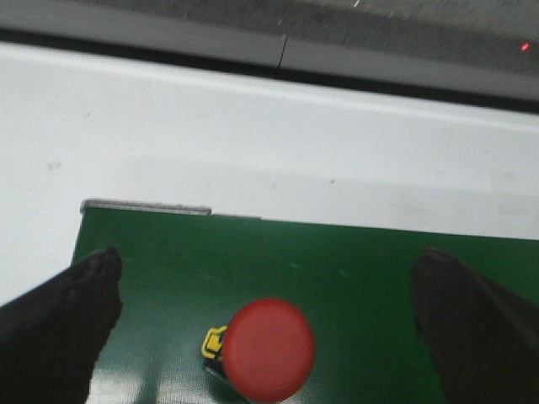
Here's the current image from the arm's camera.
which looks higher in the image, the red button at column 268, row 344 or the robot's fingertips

the robot's fingertips

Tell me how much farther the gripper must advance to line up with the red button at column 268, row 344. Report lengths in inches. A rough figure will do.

1

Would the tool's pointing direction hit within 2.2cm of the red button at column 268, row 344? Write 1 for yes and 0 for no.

0

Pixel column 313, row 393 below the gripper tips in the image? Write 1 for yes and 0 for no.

1

